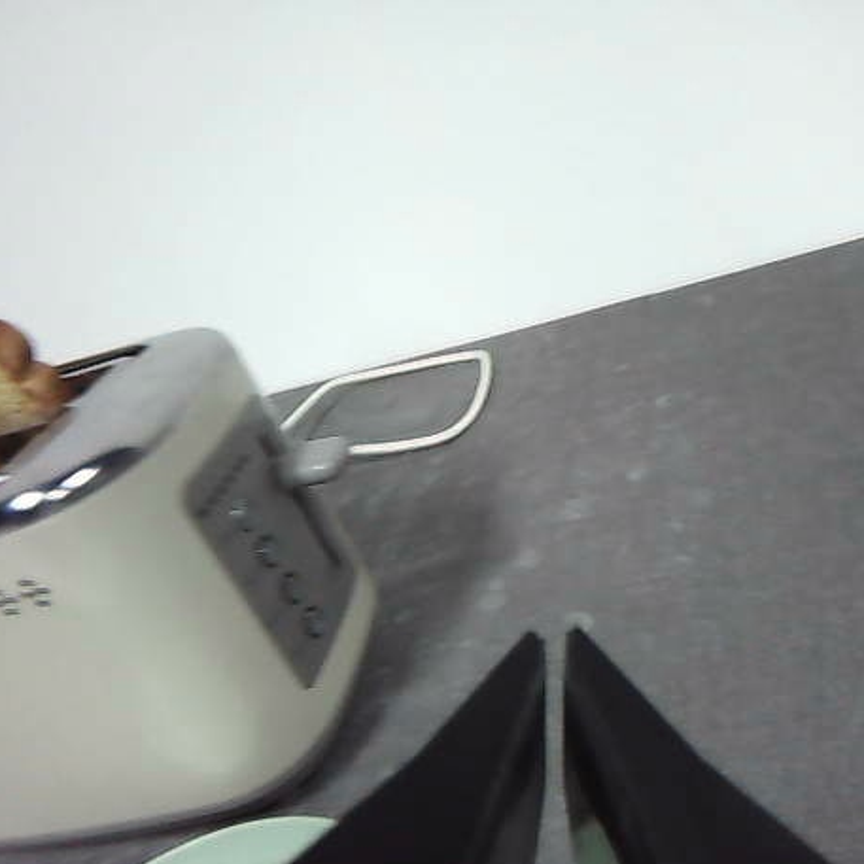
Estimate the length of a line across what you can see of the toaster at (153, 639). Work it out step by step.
Real size ≈ 21.4 cm
Edges: (153, 339), (153, 825)
Size in pixels = 825 − 339 = 486 px
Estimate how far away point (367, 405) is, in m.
0.733
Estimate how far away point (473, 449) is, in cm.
61.1
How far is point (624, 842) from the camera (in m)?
0.075
